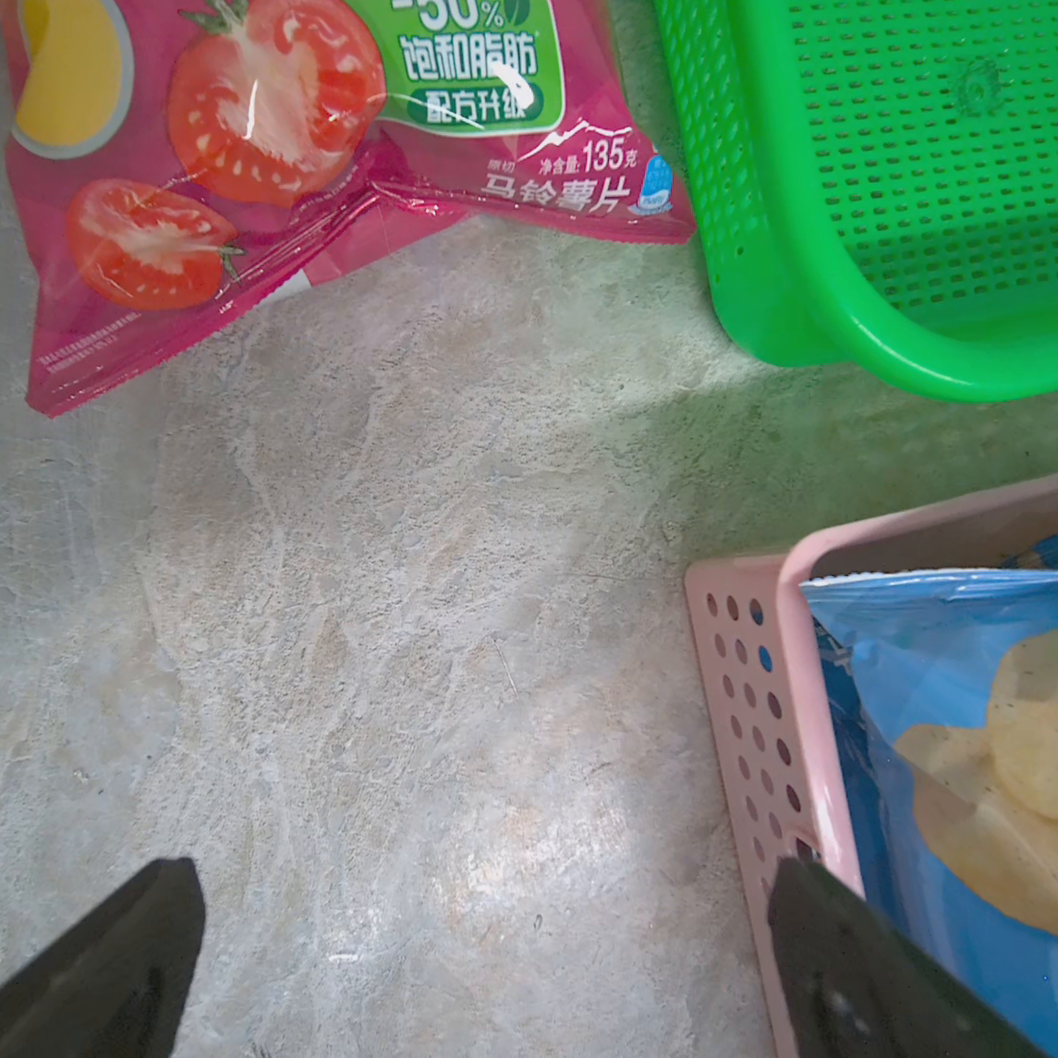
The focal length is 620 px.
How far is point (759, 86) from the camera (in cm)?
16.2
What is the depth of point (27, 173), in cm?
15.4
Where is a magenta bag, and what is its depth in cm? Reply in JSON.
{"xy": [269, 120], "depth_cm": 15.0}
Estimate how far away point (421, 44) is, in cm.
15.1
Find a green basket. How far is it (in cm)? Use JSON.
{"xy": [1045, 170], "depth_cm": 29.9}
